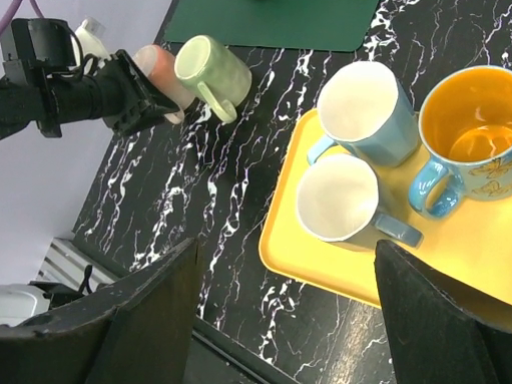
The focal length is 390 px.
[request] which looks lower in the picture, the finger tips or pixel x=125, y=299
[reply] pixel x=125, y=299
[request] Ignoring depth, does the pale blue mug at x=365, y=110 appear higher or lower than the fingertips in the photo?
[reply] higher
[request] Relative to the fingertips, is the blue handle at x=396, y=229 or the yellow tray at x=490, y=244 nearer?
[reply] blue handle
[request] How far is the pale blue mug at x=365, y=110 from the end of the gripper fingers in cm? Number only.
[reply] 24.5
